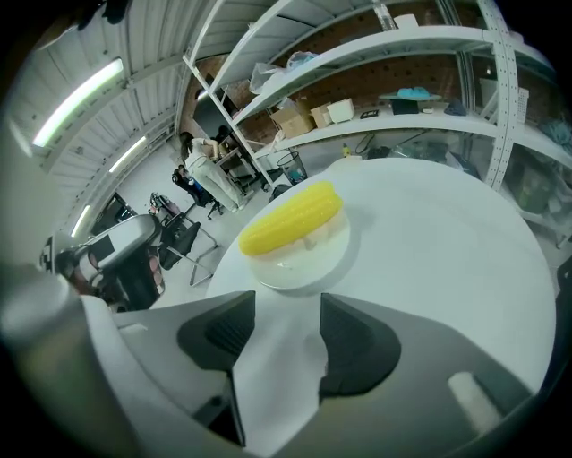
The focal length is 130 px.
Q1. When you look at this picture and think about how far things are from the camera, which would you say is nearer, point (369, 151) or point (284, 232)? Answer in a sentence.
A1. Point (284, 232) is in front.

Q2. Where in the image can you see the corn?
A2. (292, 217)

Q3. Is point (308, 183) out past 400 millimetres from the camera? Write 1 for yes and 0 for no.
A3. 0

